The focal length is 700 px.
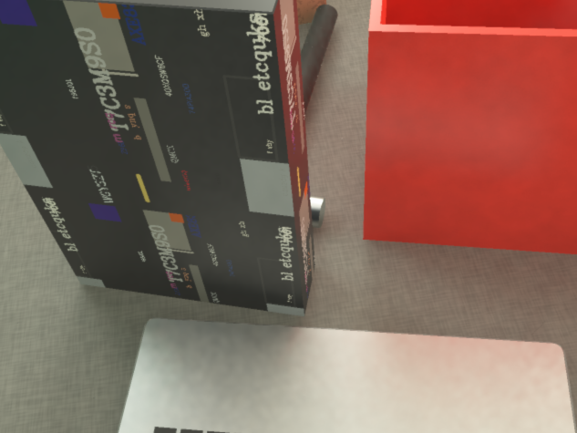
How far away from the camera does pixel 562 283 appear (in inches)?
22.00

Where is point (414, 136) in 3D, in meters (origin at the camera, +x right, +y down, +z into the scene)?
(0.088, -0.056, 0.489)

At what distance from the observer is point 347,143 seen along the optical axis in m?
0.665

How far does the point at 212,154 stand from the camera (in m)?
0.416

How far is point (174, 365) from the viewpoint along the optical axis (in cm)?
52.6

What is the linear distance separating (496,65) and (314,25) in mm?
341

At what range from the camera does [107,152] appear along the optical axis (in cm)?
43.5

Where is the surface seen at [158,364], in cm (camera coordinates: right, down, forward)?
(-9.8, 11.1, 52.7)

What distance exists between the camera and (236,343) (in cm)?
53.3

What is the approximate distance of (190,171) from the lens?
434 mm

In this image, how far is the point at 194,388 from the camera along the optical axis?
513 millimetres

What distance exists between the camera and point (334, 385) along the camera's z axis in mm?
508

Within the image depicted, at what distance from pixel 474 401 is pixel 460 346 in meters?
0.042

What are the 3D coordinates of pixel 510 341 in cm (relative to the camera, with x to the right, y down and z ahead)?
(16.3, 9.2, 51.9)

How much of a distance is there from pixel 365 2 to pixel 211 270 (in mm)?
417
